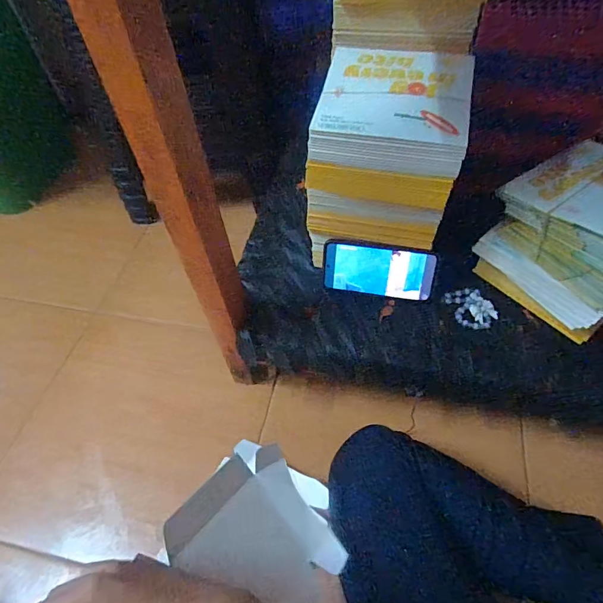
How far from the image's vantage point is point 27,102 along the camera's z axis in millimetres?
928

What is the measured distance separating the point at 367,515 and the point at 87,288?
0.72 m

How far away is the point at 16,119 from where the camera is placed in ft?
3.06

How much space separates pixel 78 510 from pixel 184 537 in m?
0.33

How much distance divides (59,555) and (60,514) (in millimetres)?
52

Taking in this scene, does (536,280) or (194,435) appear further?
(194,435)

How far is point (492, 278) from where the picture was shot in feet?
1.99

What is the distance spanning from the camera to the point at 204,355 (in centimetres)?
76.1

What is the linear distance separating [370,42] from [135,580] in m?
0.62

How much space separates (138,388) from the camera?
2.400 feet

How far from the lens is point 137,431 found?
2.229 feet

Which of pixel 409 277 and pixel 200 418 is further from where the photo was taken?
pixel 200 418

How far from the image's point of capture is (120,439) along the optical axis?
0.67m

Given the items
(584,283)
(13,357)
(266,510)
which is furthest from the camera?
(13,357)

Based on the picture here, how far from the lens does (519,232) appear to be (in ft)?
1.75

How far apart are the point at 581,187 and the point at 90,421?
78.8 cm

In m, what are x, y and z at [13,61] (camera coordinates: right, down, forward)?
(-0.613, -0.511, 0.883)

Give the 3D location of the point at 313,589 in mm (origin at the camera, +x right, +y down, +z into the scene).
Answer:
(12, 290, 418)

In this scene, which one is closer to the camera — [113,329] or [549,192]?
[549,192]

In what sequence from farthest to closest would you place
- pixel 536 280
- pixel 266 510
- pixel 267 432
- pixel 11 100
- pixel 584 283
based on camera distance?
1. pixel 11 100
2. pixel 267 432
3. pixel 536 280
4. pixel 584 283
5. pixel 266 510

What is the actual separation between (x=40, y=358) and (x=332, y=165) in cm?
63.8

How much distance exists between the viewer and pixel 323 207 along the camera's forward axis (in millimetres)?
569

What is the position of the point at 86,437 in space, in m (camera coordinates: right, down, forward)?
(-0.348, 0.220, 0.671)
